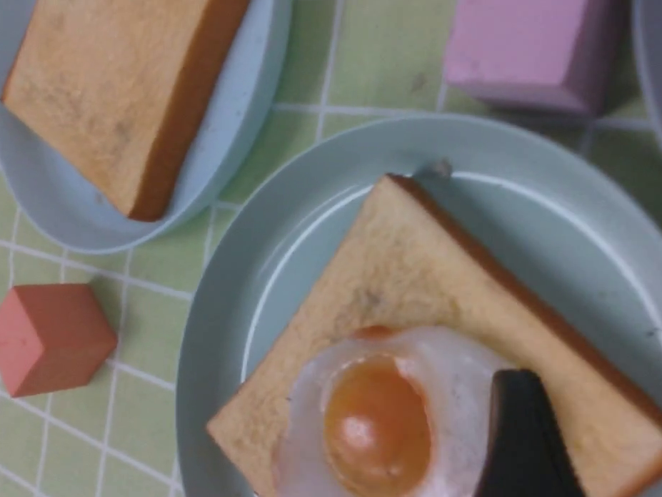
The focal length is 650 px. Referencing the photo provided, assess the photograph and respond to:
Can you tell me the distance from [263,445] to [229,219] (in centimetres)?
9.1

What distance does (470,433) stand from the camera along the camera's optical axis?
0.536 ft

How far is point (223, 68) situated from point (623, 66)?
0.15 metres

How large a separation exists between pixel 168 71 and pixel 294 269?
0.09m

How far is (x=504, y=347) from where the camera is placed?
171 mm

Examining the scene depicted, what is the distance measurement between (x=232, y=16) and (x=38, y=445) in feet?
0.78

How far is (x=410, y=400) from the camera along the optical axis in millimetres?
172

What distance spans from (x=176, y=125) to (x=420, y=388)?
0.500 ft

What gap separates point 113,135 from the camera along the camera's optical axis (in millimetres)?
278

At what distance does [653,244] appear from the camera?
154 millimetres

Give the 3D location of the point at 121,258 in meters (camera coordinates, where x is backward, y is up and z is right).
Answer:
(-0.306, -0.005, -0.095)

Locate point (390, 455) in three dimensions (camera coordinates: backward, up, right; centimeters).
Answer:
(-16.8, -5.4, 1.6)

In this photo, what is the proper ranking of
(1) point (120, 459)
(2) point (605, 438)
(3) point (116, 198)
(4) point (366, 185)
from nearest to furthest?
(2) point (605, 438)
(4) point (366, 185)
(3) point (116, 198)
(1) point (120, 459)

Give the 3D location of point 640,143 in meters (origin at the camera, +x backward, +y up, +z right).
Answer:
(-0.168, 0.028, 0.082)

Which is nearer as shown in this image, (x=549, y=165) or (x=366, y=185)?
(x=549, y=165)

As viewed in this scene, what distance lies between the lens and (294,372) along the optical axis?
0.702ft

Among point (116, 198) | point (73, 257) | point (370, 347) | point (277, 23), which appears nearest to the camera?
point (370, 347)

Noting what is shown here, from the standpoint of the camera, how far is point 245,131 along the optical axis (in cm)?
24.4

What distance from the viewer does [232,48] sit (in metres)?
0.26

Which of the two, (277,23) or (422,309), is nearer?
(422,309)

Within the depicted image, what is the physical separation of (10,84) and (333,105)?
0.604 feet

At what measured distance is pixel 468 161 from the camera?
193 mm

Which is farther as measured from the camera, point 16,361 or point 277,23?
point 16,361
